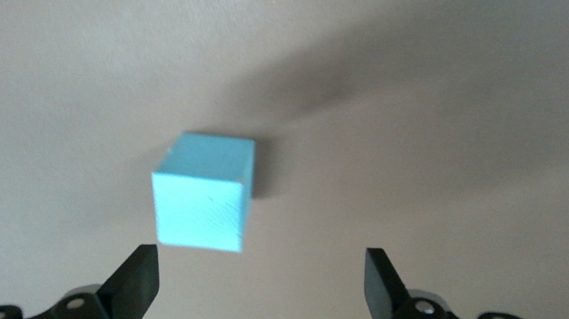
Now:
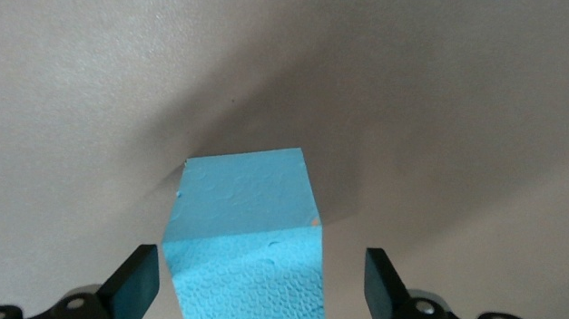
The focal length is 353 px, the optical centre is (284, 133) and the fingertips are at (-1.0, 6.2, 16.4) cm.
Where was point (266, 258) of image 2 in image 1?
[209, 196]
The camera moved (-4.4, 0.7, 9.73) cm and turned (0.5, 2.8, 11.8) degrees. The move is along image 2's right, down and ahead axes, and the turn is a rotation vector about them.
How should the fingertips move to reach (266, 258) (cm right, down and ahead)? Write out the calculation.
In image 1: (209, 196)
Lens distortion: small
Without the rotation = (209, 196) rotated by (-0.5, -2.8, -11.8) degrees = (206, 216)
Parallax in x = 206 - 266 = -60 px
Pixels from centre = 206 - 284 = -78 px
Depth = (focal length * move right - pixels from centre * move ahead) / parallax = (353 * (-4.4) - (-78) * 9.73) / (-60) = (-1553.2 - (-758.94)) / (-60) = -794.26 / (-60) = 13.2 cm
Right of the camera = (x - centre x) * depth / focal length = (266 - 284) * 13.2 / 353 = -0.7 cm
Down from the camera = (y - centre y) * depth / focal length = (258 - 133) * 13.2 / 353 = 4.7 cm
From the fingertips = (right, down, depth) - fingertips = (-0.7, 4.7, 13.2) - (-1.0, 6.2, 16.4) = (0.3, -1.5, -3.2) cm
Between the fingers? maybe
